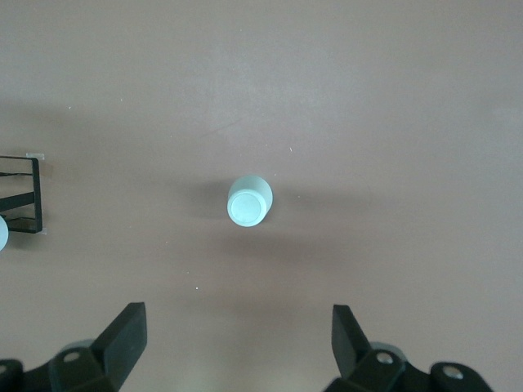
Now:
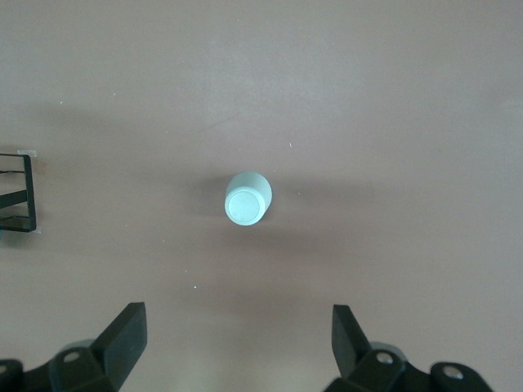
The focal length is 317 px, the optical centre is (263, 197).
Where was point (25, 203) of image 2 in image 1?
[32, 205]
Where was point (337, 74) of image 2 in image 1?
[335, 82]
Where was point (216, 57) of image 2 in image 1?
[220, 65]
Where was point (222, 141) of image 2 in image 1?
[225, 146]
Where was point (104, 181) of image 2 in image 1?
[109, 184]
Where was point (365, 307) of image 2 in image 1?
[363, 308]
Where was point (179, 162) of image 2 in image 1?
[183, 165]
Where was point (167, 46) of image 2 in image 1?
[173, 55]
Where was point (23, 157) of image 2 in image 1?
[31, 160]
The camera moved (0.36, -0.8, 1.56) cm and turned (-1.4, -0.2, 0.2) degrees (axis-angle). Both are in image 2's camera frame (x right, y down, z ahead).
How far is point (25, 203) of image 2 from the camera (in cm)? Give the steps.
In image 1: (32, 205)
Lens distortion: small
Without the rotation = (32, 205) rotated by (1.4, 0.2, -0.2) degrees = (34, 198)
Parallax in x = 34 - 25 = 9 px, too small to triangulate
Depth ≈ 52.7 cm
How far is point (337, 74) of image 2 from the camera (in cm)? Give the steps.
In image 1: (335, 82)
Lens distortion: small
Without the rotation = (335, 82) rotated by (1.4, 0.2, -0.2) degrees = (336, 73)
Parallax in x = 336 - 337 = -1 px, too small to triangulate
Depth ≈ 47.3 cm
